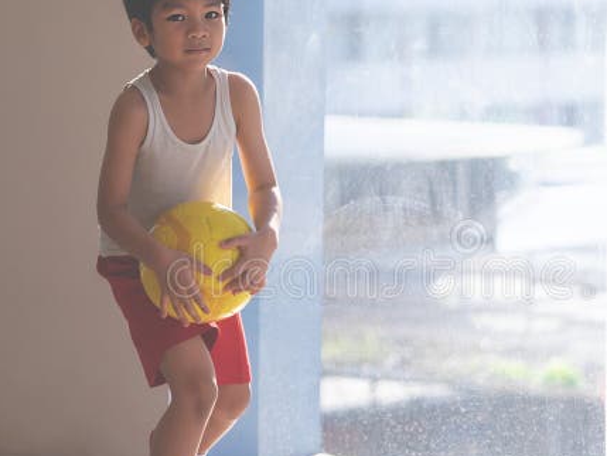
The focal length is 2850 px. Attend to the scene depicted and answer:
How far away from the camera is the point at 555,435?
5704mm

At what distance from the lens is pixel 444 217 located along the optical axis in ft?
19.5

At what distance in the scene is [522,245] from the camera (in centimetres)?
580

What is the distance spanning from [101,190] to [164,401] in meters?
1.51

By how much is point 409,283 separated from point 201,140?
4.06ft

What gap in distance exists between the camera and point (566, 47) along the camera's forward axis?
5.67 metres

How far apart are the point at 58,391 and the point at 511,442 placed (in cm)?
129

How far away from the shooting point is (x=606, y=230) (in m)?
5.65

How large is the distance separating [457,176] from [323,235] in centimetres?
47

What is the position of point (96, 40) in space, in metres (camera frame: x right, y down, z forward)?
(-0.47, -0.43, 6.51)

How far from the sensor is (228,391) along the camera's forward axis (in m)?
5.00

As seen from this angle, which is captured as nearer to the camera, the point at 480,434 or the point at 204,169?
the point at 204,169

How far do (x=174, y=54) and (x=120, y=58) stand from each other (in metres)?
1.58

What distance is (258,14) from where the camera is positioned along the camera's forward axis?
6.33m

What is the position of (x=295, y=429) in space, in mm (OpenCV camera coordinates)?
(-19, 451, 6367)

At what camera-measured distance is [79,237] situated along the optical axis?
6.59 metres

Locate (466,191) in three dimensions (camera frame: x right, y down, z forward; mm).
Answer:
(337, -75, 5891)

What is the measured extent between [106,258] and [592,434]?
47.1 inches

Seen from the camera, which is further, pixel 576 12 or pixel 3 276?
pixel 3 276

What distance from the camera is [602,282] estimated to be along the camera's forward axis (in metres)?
5.67
